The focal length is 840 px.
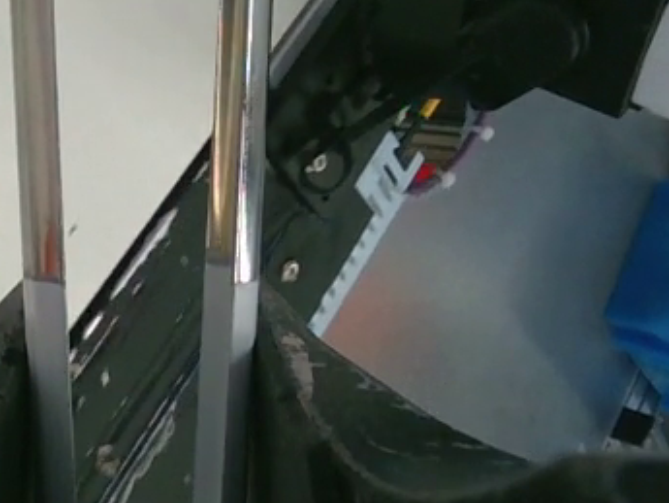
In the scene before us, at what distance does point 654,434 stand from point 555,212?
0.27m

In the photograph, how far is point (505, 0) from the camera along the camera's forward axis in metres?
0.35

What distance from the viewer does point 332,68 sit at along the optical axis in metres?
0.41

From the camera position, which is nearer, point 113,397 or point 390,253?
point 113,397

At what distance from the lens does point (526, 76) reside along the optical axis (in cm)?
35.9

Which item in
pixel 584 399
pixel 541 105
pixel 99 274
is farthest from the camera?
pixel 584 399

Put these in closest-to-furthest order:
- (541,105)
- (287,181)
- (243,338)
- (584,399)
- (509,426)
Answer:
(243,338)
(287,181)
(541,105)
(509,426)
(584,399)

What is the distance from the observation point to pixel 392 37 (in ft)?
1.34

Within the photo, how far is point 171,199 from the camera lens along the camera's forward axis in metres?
0.36

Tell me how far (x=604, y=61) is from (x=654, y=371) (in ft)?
1.52

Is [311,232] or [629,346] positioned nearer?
[311,232]

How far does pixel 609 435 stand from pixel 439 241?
33.2 cm

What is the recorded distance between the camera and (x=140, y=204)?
0.35 meters

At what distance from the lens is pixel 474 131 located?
20.49 inches

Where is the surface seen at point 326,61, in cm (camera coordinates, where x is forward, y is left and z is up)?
(40.7, 0.5, 9.2)

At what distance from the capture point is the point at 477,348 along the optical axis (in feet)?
1.90

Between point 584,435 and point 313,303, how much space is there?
0.37 m

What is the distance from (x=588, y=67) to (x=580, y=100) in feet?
0.05

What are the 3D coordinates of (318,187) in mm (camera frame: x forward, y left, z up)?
(418, 9, 32)

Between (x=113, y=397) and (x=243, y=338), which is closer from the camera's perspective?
(x=243, y=338)

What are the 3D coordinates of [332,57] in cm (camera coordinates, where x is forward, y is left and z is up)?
(41.0, 0.2, 9.4)

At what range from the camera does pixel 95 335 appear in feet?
1.12
